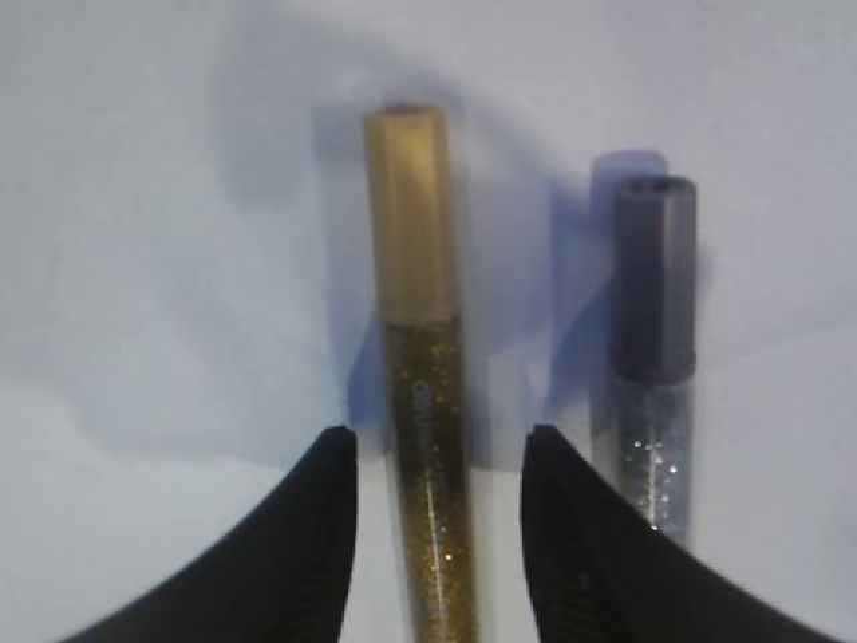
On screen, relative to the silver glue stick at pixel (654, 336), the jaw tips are lower.
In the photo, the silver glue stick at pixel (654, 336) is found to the right of the gripper.
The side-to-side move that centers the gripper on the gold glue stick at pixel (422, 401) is 0.3 centimetres left.
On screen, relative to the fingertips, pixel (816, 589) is lower.
